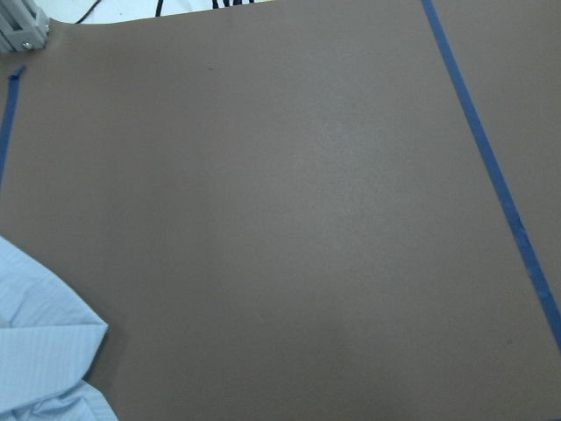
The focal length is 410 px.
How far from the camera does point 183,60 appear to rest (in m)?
0.383

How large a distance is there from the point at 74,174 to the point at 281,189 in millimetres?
172

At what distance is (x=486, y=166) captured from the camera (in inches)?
12.52

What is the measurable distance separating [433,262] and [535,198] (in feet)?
0.316

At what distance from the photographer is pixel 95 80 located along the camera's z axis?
0.377 m

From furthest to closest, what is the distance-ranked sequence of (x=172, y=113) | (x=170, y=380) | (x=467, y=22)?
(x=467, y=22)
(x=172, y=113)
(x=170, y=380)

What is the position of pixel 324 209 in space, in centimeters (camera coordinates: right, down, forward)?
(3.3, 0.0, 31.0)

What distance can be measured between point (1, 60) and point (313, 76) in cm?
30.2

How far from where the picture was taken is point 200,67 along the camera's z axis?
1.240ft

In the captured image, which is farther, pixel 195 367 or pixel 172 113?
pixel 172 113

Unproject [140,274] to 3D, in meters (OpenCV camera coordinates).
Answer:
(-0.102, 0.047, 0.295)

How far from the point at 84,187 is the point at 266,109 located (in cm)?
16.4

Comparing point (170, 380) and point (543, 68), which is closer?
point (170, 380)

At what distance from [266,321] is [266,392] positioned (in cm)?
4.4

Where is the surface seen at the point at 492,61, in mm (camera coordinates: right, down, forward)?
(189, -132, 363)

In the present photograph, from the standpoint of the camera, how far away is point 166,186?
0.325m

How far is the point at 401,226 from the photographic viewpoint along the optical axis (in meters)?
0.300

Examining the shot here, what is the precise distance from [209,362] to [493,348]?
0.184 meters

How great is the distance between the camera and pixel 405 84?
0.357 metres

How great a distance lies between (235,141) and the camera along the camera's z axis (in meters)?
0.341

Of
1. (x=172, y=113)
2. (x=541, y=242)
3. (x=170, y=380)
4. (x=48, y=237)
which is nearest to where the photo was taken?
(x=170, y=380)

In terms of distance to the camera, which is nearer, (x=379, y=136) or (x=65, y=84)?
(x=379, y=136)

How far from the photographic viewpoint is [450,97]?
1.142 feet
